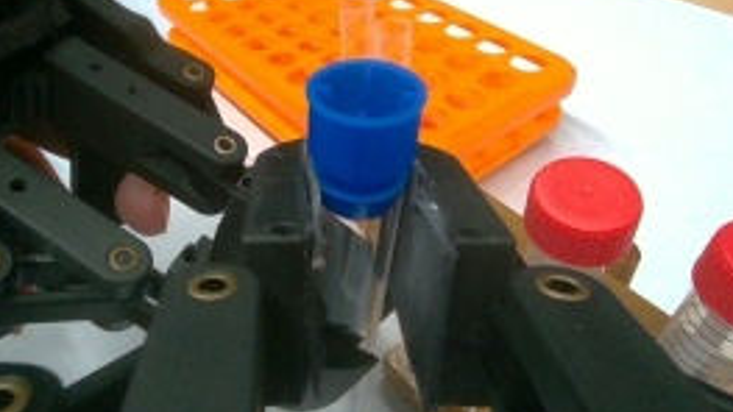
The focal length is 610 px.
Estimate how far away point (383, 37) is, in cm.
23.6
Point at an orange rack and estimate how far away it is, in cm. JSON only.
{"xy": [249, 12], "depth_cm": 37.3}
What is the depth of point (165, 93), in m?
0.139
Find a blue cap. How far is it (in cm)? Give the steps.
Pixel: (369, 96)
Endpoints: (366, 59), (366, 215)
Apparent size = 215 - 59 = 156 px
Physical size ≈ 2.0 cm
Depth = focal length · physical size / apparent size = 610 · 2.0 / 156 = 7.8 cm
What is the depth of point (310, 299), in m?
0.078
